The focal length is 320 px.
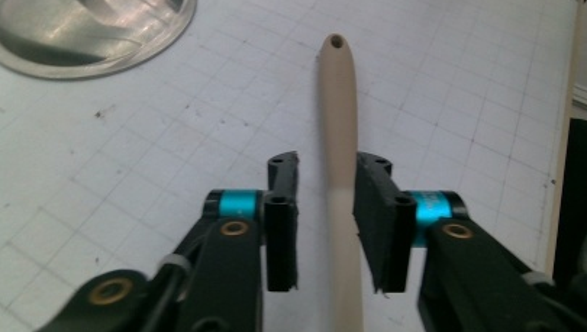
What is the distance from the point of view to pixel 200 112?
0.20m

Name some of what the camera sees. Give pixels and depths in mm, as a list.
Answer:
- spoon handle [338,100]: 189 mm

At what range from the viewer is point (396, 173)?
182 mm

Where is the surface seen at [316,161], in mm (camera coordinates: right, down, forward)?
(13, -3, 183)

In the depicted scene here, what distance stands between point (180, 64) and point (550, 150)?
246 millimetres

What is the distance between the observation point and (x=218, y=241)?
0.220ft

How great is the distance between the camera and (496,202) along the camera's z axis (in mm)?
177

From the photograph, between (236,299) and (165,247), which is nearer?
(236,299)

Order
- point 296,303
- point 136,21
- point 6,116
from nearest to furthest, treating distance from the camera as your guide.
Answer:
point 296,303 → point 6,116 → point 136,21

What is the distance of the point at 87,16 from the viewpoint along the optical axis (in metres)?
0.22

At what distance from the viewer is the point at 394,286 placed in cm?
7.7

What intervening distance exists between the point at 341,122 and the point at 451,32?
138 mm

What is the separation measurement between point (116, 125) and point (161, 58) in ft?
0.19

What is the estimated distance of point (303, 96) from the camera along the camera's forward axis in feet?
0.67

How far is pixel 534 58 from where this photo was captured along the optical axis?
0.769 feet

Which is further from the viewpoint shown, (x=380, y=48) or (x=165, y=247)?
(x=380, y=48)

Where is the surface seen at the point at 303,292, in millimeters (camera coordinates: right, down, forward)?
(5, 60, 150)

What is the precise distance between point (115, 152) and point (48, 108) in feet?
0.19
